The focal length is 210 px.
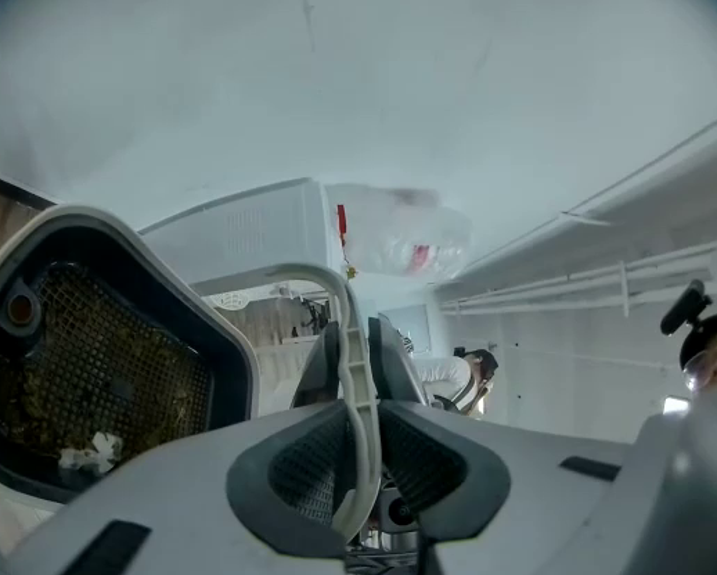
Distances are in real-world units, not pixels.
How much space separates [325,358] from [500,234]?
5.086 ft

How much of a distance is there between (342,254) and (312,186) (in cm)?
23.8

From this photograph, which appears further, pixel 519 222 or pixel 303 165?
pixel 519 222

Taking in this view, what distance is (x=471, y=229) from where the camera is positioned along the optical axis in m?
0.69

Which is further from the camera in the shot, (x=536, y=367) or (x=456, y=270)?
(x=536, y=367)

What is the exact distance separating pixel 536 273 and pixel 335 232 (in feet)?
7.86

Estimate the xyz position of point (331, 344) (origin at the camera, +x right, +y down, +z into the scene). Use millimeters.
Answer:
(-16, 33, 118)

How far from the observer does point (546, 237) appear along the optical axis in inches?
52.70

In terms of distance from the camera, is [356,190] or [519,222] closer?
[356,190]

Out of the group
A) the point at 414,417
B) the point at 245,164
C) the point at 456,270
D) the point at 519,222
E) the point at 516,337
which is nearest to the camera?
the point at 414,417

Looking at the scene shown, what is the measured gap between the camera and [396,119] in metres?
0.40

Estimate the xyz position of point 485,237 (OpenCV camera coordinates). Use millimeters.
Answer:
(856, -350, 1286)

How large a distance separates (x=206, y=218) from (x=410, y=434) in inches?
28.94

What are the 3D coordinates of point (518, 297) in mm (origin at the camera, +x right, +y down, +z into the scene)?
(1830, 84, 2056)

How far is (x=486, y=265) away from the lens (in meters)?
2.30

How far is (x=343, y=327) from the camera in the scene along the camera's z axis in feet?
0.38

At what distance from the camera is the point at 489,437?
0.06 metres

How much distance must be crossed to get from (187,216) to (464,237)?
92.7cm

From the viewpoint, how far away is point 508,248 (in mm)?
1596

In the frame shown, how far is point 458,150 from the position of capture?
1.667ft

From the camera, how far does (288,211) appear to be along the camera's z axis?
0.54 m

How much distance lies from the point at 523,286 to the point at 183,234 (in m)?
2.76

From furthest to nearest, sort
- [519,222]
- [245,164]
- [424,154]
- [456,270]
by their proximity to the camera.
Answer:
[519,222] > [456,270] > [424,154] > [245,164]
